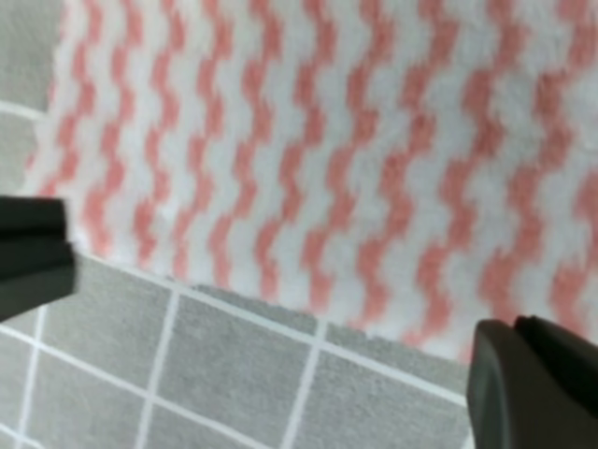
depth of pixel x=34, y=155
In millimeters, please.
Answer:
184 mm
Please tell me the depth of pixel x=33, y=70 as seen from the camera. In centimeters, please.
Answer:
17.9 cm
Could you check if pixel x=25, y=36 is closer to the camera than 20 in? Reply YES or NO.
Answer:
YES
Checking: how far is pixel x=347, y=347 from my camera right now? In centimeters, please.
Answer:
16.1 cm
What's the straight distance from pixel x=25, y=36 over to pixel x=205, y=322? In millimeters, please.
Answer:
105 mm
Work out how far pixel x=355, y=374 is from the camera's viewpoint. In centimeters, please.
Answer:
16.1 cm
